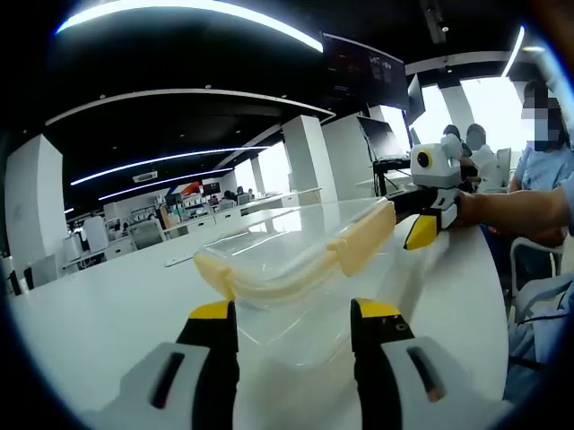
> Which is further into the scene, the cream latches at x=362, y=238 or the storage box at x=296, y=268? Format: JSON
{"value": "cream latches"}
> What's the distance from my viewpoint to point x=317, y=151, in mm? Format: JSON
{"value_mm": 4345}
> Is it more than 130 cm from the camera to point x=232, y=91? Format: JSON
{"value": true}
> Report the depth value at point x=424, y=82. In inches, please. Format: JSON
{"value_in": 108}
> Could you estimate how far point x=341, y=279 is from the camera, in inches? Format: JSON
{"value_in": 8}
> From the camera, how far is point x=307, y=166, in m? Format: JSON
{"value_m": 4.36}
